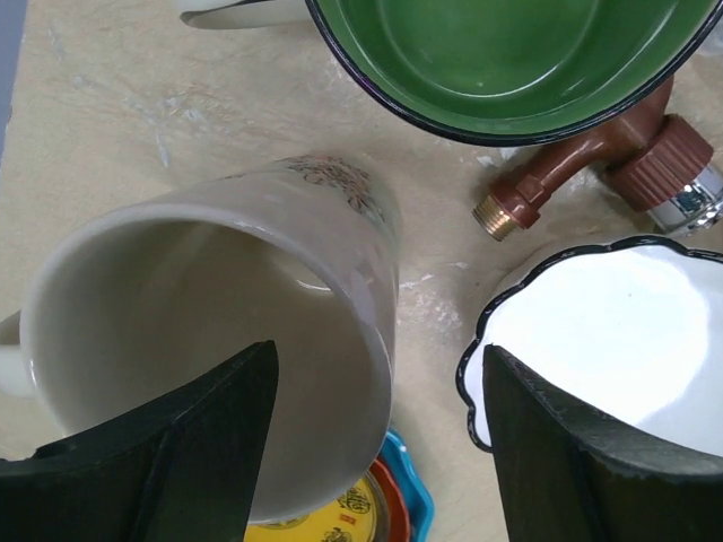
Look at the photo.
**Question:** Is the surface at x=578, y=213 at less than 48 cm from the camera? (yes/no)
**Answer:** Yes

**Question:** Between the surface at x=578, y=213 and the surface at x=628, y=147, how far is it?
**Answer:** 4.5 cm

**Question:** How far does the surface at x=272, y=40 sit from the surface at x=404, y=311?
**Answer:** 14.5 cm

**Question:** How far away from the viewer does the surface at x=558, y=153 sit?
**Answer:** 19.7 cm

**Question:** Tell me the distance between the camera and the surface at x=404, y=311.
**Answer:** 26.0 cm

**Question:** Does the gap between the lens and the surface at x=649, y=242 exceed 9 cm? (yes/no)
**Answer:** Yes

